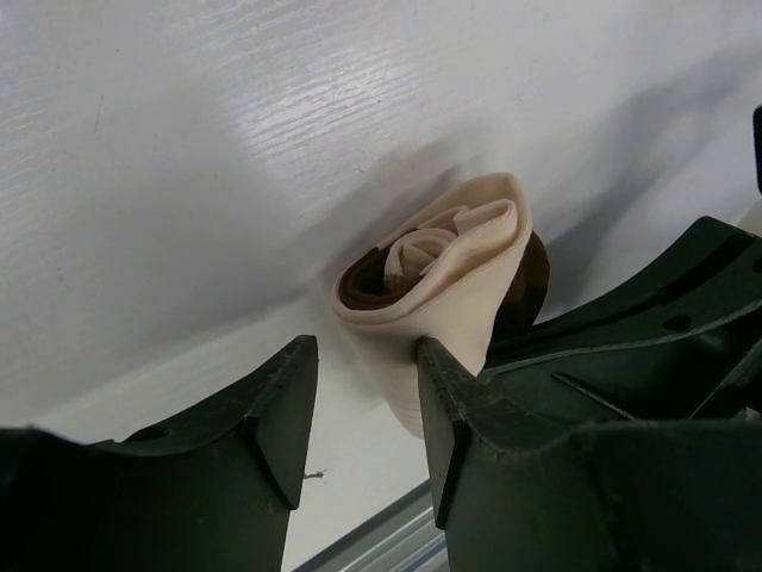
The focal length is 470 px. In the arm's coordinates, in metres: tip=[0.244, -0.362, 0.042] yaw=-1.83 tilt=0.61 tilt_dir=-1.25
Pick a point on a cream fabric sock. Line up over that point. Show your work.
Cream fabric sock: pixel (458, 249)
Spot straight below the gripper: (365, 342)
Error right in the picture ≈ 0.030 m
Error up in the picture ≈ 0.029 m
Picture right, in the arm's axes = (cos(yaw), sin(yaw)) = (cos(-1.83), sin(-1.83)) = (-0.256, -0.967)
Picture up, in the arm's axes = (-sin(yaw), cos(yaw)) = (0.967, -0.256)
Move = error right × picture right + error up × picture up = 0.030 × (-0.256, -0.967) + 0.029 × (0.967, -0.256) = (0.020, -0.036) m
Target = tip + move = (0.244, -0.362) + (0.020, -0.036) = (0.264, -0.398) m
Distance to move = √(0.020² + (-0.036)²) = 0.041 m
Lined up to begin with (within 0.02 m)? 0.041 ≥ 0.02, so no
